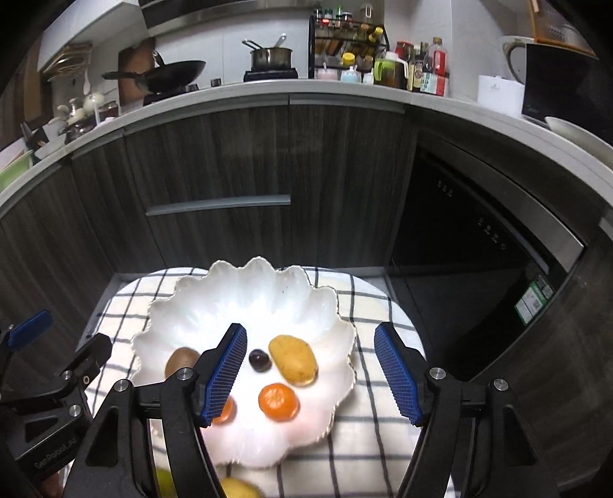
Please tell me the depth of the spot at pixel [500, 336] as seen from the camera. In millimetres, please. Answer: Maybe 336 millimetres.
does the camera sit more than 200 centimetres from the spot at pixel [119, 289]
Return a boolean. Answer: false
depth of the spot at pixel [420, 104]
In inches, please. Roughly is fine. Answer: The camera is 20 inches from the spot at pixel [420, 104].
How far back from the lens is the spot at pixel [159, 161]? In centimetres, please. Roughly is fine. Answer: It's about 64 centimetres away.
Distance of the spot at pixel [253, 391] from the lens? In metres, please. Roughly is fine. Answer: Its depth is about 0.26 metres.
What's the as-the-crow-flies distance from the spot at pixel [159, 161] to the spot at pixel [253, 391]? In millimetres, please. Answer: They're about 778 millimetres apart.
